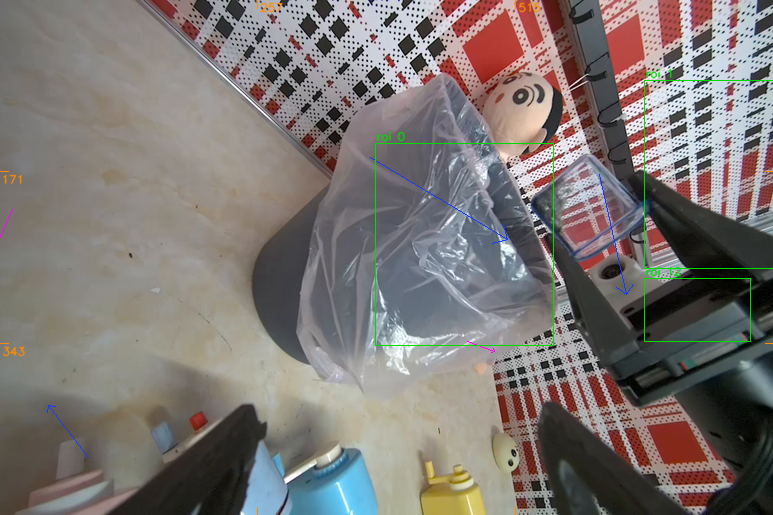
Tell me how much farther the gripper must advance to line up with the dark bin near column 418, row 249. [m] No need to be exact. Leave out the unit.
0.10

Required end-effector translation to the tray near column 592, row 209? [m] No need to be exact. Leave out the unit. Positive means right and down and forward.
0.13, -0.02, 0.13

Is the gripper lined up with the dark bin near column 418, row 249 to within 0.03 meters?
yes

